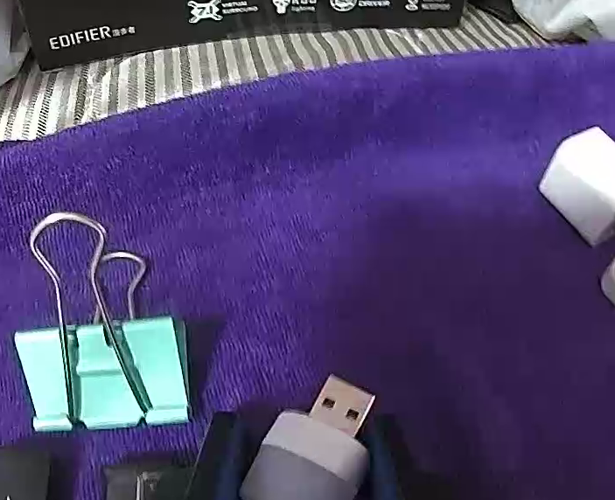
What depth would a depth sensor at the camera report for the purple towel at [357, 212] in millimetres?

~164 millimetres

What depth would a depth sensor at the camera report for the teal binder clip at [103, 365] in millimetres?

~117 millimetres

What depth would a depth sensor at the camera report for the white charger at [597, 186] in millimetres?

~151 millimetres

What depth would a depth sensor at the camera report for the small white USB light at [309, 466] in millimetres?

~104 millimetres

